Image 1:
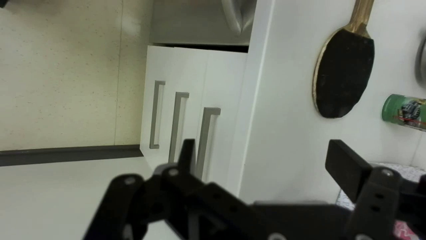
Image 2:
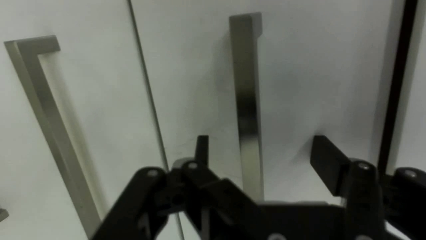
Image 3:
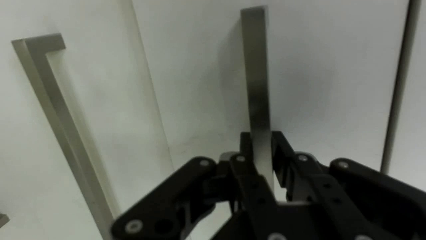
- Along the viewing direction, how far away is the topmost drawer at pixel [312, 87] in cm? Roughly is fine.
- 16 centimeters.
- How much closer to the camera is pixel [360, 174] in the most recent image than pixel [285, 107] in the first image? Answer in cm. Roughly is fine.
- 30 centimeters.
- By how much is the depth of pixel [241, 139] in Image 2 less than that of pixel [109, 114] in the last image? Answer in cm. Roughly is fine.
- 7 centimeters.
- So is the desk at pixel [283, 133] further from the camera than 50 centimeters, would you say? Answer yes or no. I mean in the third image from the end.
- No.
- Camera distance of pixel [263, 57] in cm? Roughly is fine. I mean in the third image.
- 14 centimeters.
